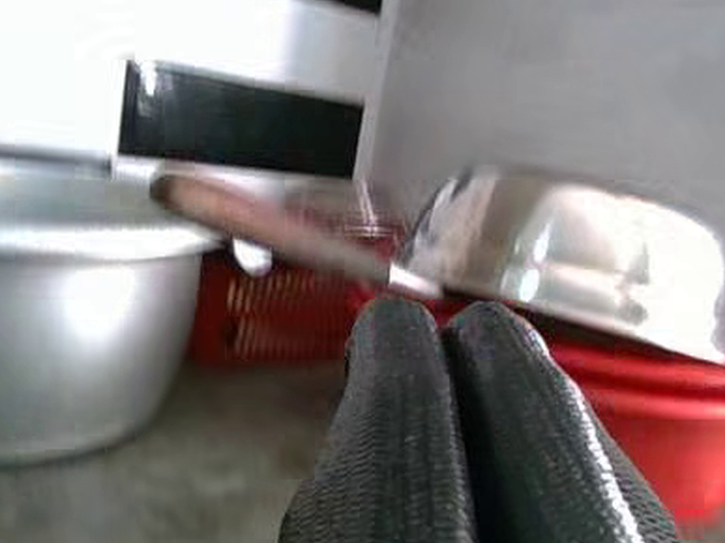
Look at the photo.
the depth at point (115, 388)? Measure in cm. 38.4 cm
how far is it point (697, 525) to point (115, 388)
Measure in cm. 31.6 cm
what is distance between point (8, 264) and point (523, 392)
Measure in cm. 30.0 cm
Checking: how far is point (697, 525) from my camera right now? Measure in cm. 40.9 cm
Which has the larger depth value, point (671, 294) or point (214, 133)? point (214, 133)
From point (214, 133), how far is point (278, 324)? Measure in cm. 27.3 cm
Depth-wise, point (523, 392) or point (8, 264): which comes first? point (523, 392)
I want to know how far point (278, 324) is from the camera. Measure in cm. 55.9 cm
